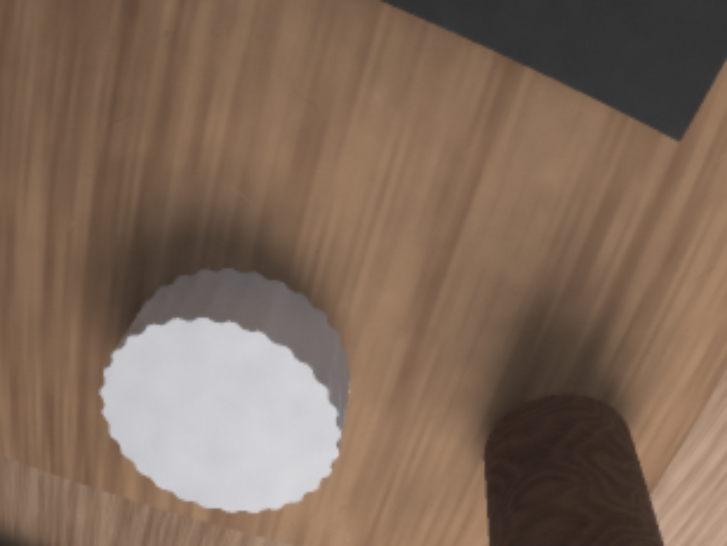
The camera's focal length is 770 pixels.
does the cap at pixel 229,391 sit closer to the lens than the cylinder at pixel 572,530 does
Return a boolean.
false
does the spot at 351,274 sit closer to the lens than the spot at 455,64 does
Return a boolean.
false
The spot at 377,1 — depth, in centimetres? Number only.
15.3
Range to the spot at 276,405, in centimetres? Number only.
17.4
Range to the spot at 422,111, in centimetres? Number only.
16.3
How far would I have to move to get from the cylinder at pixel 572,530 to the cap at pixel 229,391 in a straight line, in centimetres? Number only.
8.2
